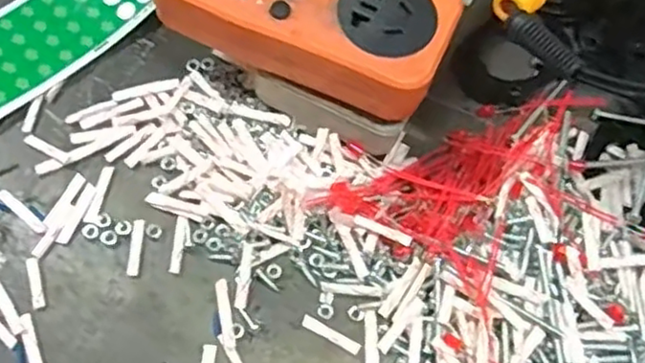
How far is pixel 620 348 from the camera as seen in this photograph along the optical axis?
0.968ft

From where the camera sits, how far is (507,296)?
11.79 inches

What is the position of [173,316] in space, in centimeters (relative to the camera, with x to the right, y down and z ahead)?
(-6.7, 6.1, 29.9)

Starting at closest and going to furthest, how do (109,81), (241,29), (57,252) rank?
1. (241,29)
2. (57,252)
3. (109,81)

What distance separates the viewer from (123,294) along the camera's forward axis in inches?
11.85

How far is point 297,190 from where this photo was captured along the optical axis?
0.306 meters

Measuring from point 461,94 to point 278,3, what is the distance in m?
0.123

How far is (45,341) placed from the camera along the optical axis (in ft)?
0.950

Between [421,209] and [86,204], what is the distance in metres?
0.158

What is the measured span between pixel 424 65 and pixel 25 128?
0.656 feet

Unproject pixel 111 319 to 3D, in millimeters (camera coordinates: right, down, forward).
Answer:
(-95, 62, 296)

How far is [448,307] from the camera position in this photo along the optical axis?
11.72 inches

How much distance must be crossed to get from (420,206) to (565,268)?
0.070 meters

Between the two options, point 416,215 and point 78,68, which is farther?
point 78,68

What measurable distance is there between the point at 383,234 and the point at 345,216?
0.019 m

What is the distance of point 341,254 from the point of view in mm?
311

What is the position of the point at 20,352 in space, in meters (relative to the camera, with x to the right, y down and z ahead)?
(-0.132, 0.075, 0.287)

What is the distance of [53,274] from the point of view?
30.1 cm

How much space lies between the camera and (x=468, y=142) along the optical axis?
0.333 meters

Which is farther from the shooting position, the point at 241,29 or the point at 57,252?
the point at 57,252

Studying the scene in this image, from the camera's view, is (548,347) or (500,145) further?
(500,145)

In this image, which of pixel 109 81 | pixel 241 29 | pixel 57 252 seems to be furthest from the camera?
pixel 109 81

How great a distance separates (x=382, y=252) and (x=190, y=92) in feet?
0.407
